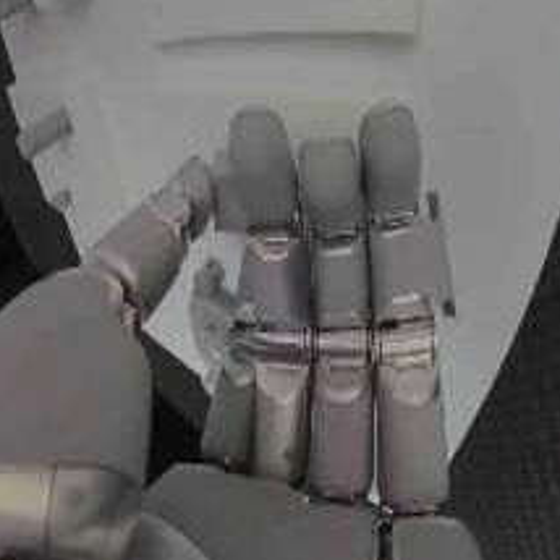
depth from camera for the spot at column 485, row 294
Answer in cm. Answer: 11.7 centimeters.
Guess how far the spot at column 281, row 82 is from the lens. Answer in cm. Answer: 11.7 centimeters.
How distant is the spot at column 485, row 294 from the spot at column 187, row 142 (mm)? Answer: 132 millimeters.
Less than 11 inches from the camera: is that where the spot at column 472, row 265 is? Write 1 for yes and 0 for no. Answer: 1
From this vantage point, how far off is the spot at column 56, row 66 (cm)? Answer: 18.4 centimeters.
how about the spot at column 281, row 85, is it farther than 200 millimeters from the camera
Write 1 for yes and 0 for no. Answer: 0
